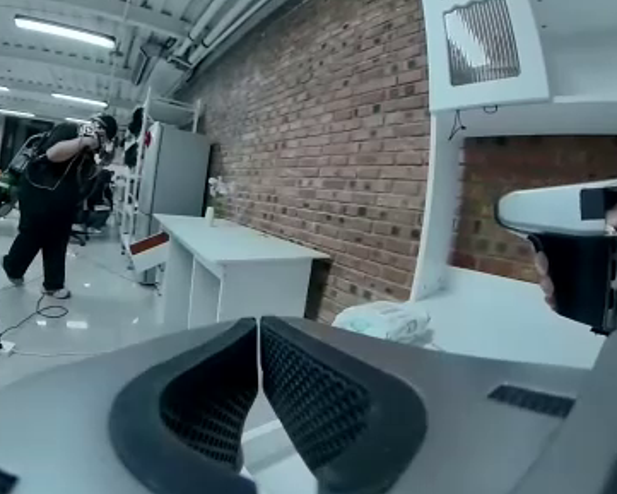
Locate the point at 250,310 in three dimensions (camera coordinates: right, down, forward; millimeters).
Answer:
(-222, 256, 1012)

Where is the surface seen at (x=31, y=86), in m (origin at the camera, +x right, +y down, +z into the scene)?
(-4.300, -2.403, 2.084)

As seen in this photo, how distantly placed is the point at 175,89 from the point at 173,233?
10.286ft

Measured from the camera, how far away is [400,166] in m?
1.01

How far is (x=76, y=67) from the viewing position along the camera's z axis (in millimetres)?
2188

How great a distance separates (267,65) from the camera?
5.306 ft

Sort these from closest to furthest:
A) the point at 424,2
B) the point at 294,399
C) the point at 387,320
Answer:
the point at 294,399 < the point at 387,320 < the point at 424,2

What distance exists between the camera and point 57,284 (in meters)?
1.35

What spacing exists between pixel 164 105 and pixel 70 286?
200.4cm

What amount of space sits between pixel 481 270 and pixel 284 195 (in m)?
1.06

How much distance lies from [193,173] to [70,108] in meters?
3.34

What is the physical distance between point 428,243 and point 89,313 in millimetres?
1903

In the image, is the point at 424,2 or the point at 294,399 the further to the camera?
the point at 424,2

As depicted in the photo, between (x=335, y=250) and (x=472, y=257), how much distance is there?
590mm

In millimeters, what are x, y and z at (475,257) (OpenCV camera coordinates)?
(560, 49, 836)

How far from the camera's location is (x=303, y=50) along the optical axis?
134.8 centimetres

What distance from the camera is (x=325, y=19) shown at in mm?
1202

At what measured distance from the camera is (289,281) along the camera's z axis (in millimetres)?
1131

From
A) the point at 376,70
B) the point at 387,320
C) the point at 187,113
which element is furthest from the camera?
the point at 187,113

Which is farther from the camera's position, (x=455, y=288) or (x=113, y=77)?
(x=113, y=77)

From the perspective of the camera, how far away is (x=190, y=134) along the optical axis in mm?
1976

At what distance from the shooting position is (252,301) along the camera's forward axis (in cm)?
101.0

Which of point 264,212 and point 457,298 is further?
point 264,212
